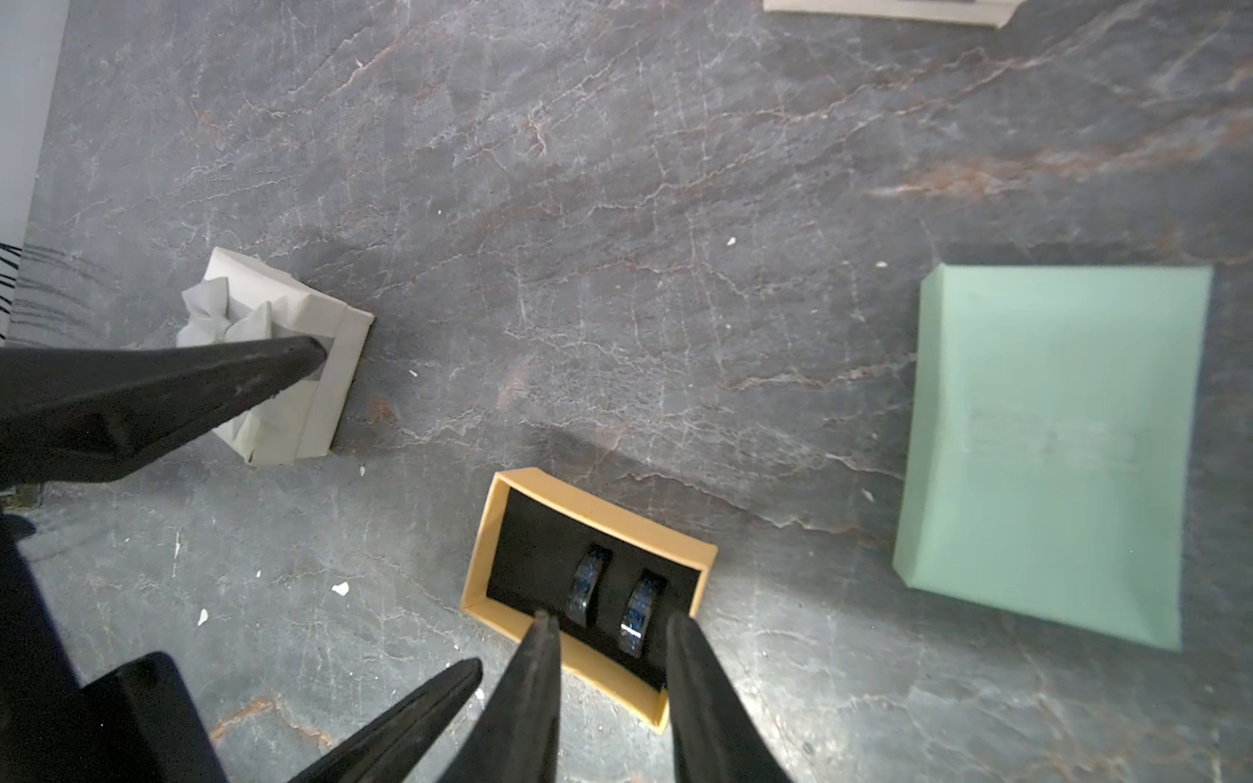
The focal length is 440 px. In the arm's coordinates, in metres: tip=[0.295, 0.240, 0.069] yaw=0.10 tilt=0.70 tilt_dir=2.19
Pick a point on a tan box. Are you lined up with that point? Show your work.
Tan box: pixel (637, 526)
Spot straight below the gripper: (679, 575)
Offset right in the image ~ -0.014 m
Offset up in the image ~ 0.015 m
Image right, in the arm's axes = (cos(yaw), sin(yaw)) = (cos(0.10), sin(0.10)) = (0.995, 0.100)
Image up, in the arm's axes = (-sin(yaw), cos(yaw)) = (-0.100, 0.995)
Move = offset right * image right + offset up * image up = -0.014 * (0.995, 0.100) + 0.015 * (-0.100, 0.995) = (-0.015, 0.014) m
Target = tip + move = (0.295, 0.240) + (-0.015, 0.014) = (0.280, 0.254) m
Distance to move = sqrt((-0.015)**2 + 0.014**2) = 0.021 m
Lined up (within 0.02 m)? 0.021 >= 0.02, so no
